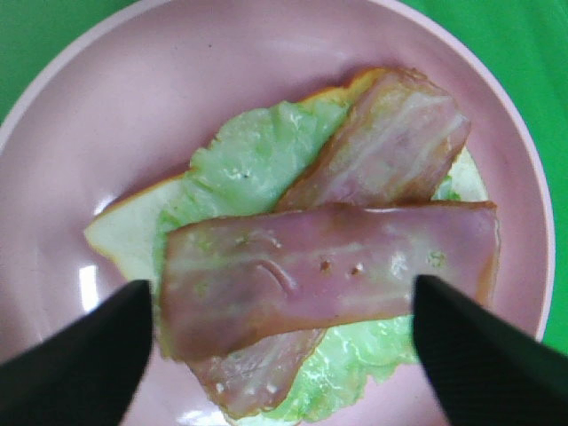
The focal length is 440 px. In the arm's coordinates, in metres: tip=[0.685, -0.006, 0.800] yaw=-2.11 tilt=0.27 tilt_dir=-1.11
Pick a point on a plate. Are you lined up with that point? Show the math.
Plate: at (113, 119)
Where the gripper would land: (268, 276)
Error right in the image: about -0.054 m
Error up in the image: about 0.053 m
Image right, in the arm's axes = (cos(yaw), sin(yaw)) = (cos(-2.11), sin(-2.11)) = (-0.513, -0.858)
Image up, in the arm's axes = (-sin(yaw), cos(yaw)) = (0.858, -0.513)
Move = error right * image right + error up * image up = -0.054 * (-0.513, -0.858) + 0.053 * (0.858, -0.513) = (0.073, 0.019) m
Goal = tip + move = (0.685, -0.006) + (0.073, 0.019) = (0.758, 0.013) m
Length of the move = sqrt(0.073^2 + 0.019^2) = 0.075 m
Lined up (within 0.02 m)? 0.075 >= 0.02, so no
